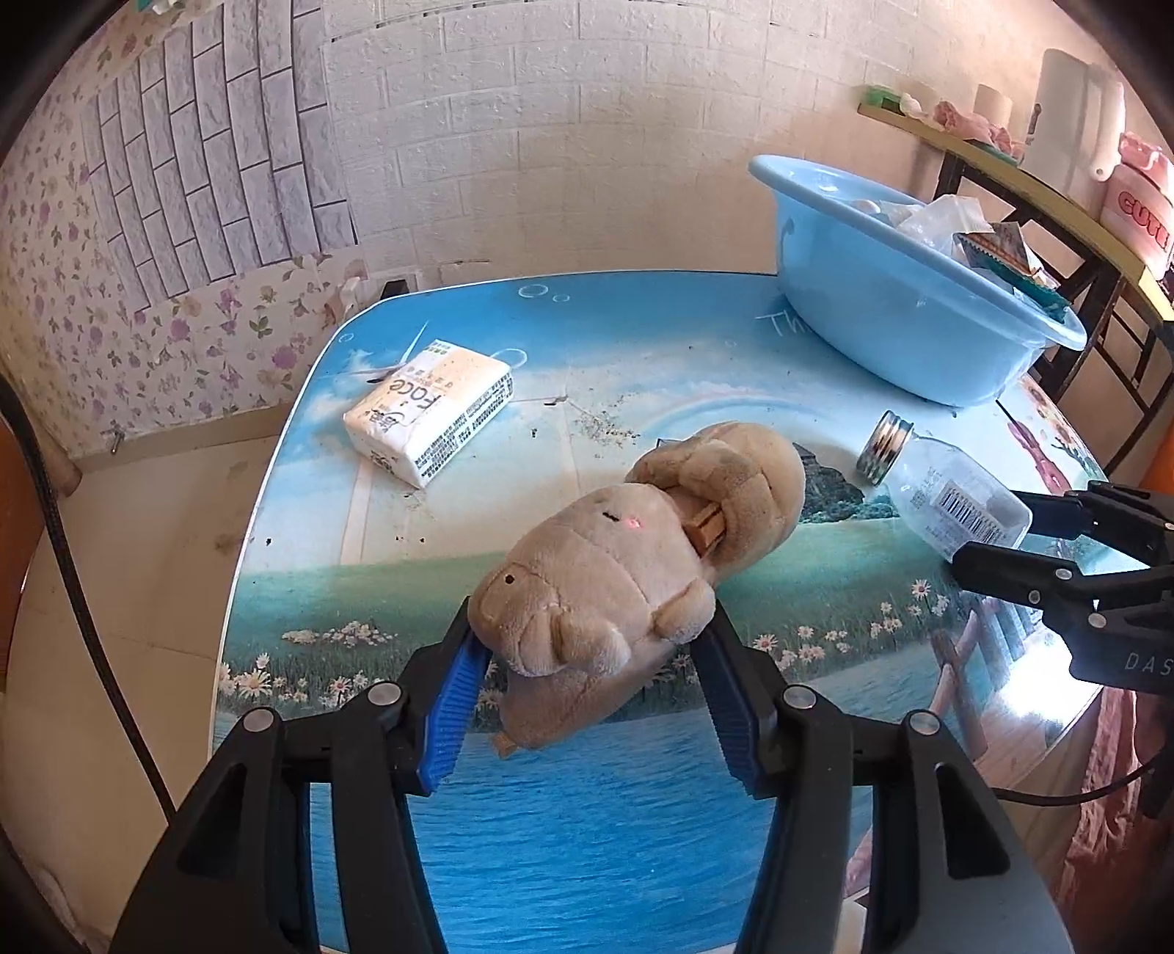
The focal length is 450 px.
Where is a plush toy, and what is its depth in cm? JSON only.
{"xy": [588, 604], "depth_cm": 8.9}
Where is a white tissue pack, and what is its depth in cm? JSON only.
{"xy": [434, 402], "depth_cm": 17.1}
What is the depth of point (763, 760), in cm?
6.3
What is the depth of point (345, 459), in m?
0.183
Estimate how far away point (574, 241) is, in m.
0.700
